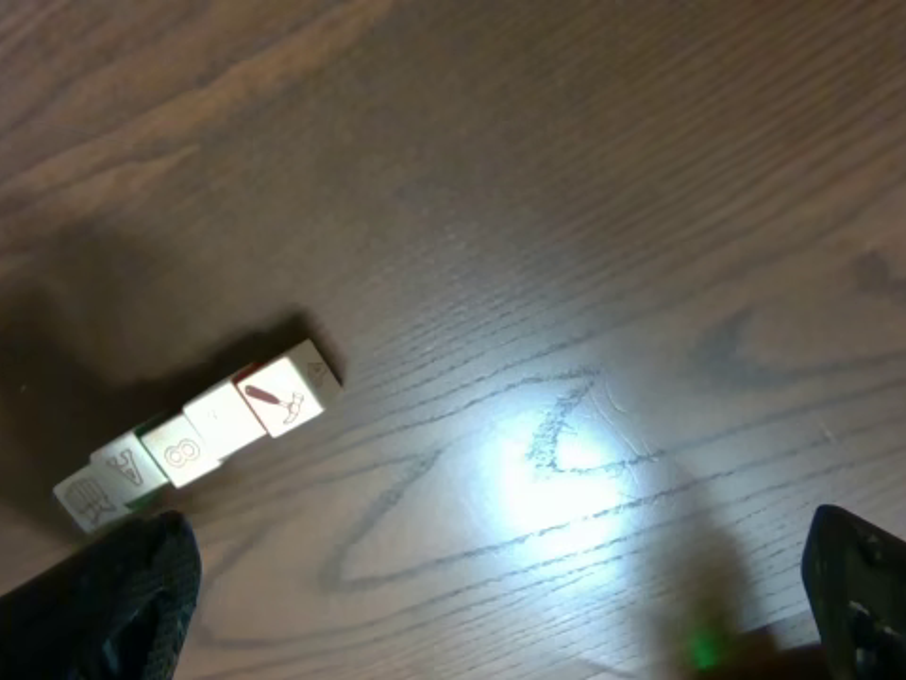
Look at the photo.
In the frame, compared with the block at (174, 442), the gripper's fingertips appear lower.
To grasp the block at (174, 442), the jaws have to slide left.
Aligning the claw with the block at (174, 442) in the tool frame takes 0.149 m left and 0.093 m down.
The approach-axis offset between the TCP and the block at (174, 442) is 0.168 m.
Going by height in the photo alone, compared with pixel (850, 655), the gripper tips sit higher.
